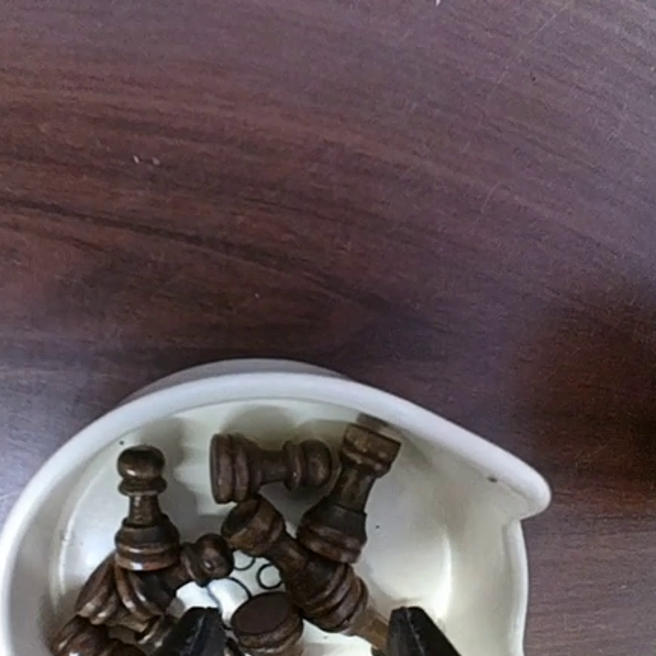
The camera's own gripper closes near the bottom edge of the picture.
> Find: distance between gripper tips and the cream cat bowl near (446, 549).
a: 55 mm
b: 108 mm
c: 28 mm
d: 14 mm
a
